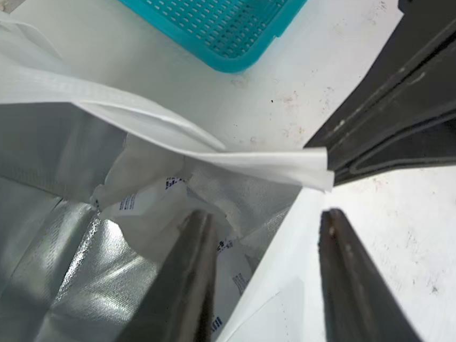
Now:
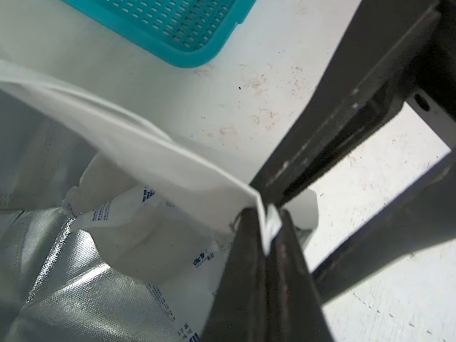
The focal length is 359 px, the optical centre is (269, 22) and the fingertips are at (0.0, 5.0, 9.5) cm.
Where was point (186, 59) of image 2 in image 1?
[226, 64]
